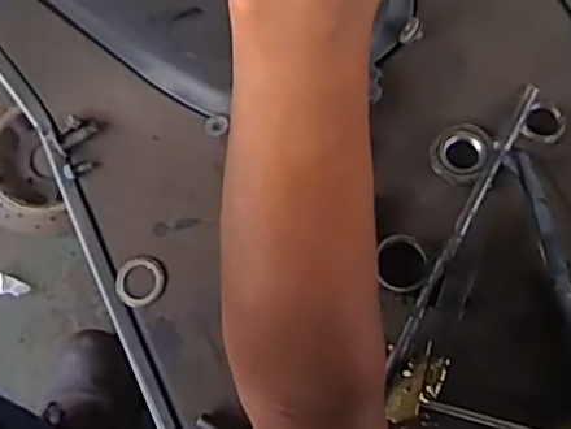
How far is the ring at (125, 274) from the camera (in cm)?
52.2
